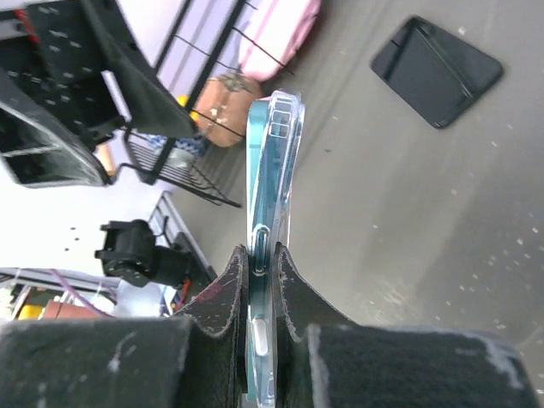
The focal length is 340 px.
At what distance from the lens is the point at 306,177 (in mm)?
436

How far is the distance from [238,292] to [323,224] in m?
0.301

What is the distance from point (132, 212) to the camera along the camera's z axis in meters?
0.830

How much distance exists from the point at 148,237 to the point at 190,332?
1.740 ft

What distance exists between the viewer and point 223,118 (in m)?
0.531

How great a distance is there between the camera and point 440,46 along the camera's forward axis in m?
0.335

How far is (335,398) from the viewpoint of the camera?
3.0 centimetres

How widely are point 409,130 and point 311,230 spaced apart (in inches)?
5.96

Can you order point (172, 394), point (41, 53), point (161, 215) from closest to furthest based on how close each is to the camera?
point (172, 394), point (41, 53), point (161, 215)

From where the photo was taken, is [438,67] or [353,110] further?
[353,110]

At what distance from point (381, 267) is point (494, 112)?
163mm

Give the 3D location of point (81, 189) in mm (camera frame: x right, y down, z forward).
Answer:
(-433, -32, 758)

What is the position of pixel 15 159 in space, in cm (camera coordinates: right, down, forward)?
(-16.4, -2.8, 21.3)

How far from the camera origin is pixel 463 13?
0.334 meters

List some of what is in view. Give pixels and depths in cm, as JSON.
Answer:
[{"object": "black case", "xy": [436, 72], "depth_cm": 32.9}, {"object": "phone", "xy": [271, 161], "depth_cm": 11.5}]

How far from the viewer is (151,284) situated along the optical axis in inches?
27.66

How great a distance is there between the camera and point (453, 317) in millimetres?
249

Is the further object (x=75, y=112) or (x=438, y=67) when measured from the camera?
(x=438, y=67)
